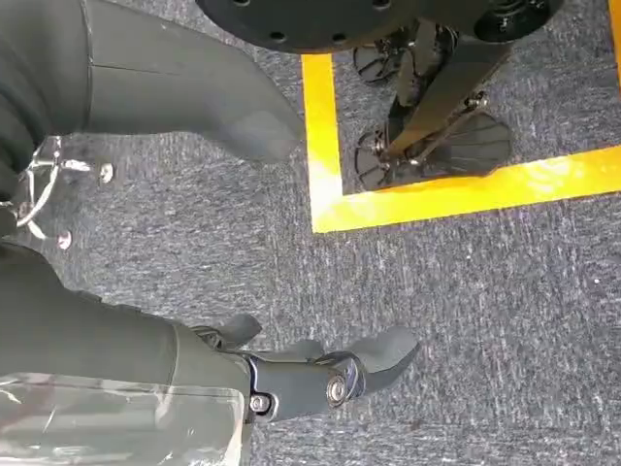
Question: Need depth of point column 330, row 106 from the camera. In centimetres, please.
Answer: about 73.1 cm

Question: What distance is there between point column 353, row 330 and point column 485, row 125 (centimetres)?
Answer: about 36.6 cm

Question: Nearer to camera: point column 353, row 330, or point column 126, row 293?
Answer: point column 353, row 330

Question: Who is nearer to the camera, point column 405, row 147 or point column 258, row 442?
Answer: point column 405, row 147

